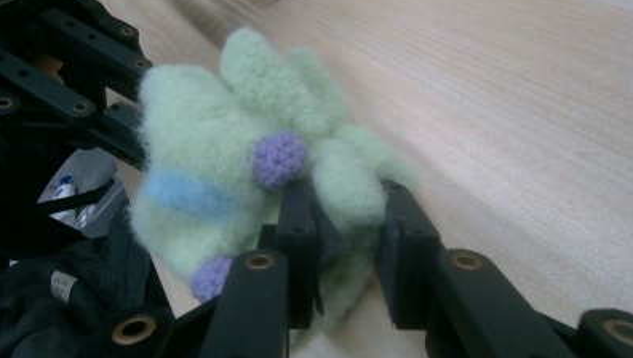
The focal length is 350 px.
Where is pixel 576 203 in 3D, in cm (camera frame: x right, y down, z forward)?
(7.0, 0.7, 9.5)

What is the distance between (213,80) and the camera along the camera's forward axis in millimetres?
102

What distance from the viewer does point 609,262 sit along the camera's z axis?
87 millimetres

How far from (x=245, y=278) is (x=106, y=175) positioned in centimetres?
159.4

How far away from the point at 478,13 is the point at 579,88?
0.162 feet

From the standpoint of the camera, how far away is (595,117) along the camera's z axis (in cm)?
10.2

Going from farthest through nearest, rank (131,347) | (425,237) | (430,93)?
(430,93) > (425,237) > (131,347)

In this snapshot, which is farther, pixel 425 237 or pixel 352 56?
pixel 352 56

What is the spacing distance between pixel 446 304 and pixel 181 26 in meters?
0.259

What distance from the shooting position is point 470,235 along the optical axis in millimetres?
104

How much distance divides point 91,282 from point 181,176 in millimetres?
288

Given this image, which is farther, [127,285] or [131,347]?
[127,285]

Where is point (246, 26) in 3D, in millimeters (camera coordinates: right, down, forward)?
(-42, -92, 209)

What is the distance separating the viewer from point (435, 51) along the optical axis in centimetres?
13.7

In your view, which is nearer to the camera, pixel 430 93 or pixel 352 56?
pixel 430 93

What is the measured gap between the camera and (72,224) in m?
1.386

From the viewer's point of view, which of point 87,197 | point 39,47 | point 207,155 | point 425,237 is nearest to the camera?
point 425,237

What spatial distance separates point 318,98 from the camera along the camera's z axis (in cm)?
11.6

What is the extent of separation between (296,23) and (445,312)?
0.167 metres

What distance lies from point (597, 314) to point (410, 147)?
78 mm

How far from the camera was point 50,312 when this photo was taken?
270mm

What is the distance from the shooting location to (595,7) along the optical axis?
115mm

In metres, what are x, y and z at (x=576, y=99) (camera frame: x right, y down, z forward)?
(0.079, -0.024, 0.106)
